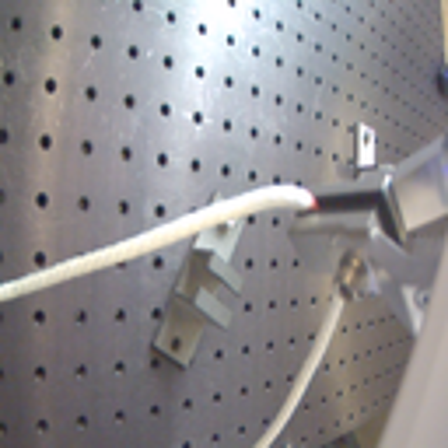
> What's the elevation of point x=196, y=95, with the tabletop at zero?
0.0 cm
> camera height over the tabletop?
20.8 cm
